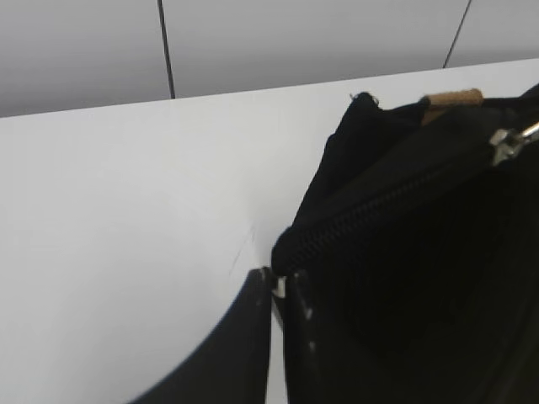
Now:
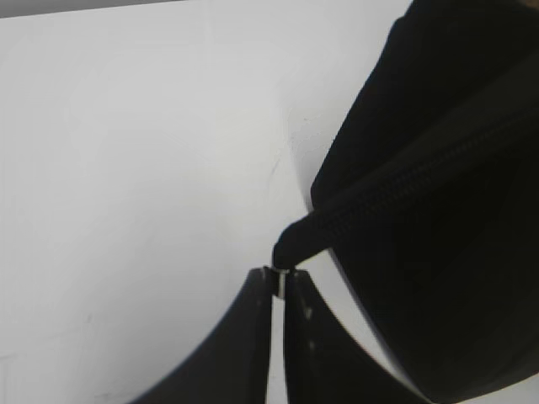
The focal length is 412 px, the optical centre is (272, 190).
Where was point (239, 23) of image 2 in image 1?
[197, 125]
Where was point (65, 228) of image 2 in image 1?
[15, 336]
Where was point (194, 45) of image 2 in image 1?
[154, 146]
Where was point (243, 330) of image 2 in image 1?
on the gripper
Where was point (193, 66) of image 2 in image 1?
[152, 166]
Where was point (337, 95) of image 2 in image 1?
[287, 189]
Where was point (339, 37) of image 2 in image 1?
[288, 136]
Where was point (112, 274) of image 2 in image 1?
[62, 384]
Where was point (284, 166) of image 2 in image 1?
[238, 259]
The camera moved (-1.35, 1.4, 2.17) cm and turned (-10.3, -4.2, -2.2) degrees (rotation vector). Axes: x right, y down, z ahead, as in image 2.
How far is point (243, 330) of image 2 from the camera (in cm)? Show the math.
Match in image 1: it moves with the camera, so can't triangulate
Depth ≈ 8.4 cm
